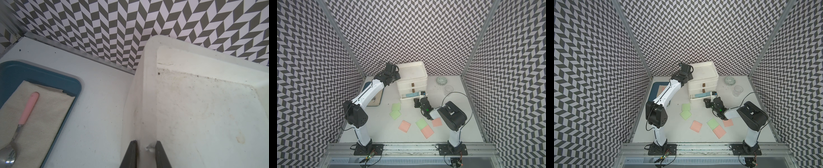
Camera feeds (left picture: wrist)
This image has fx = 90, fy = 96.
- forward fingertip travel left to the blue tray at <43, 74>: 23.3 centimetres
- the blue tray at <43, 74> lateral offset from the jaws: left: 32.1 centimetres
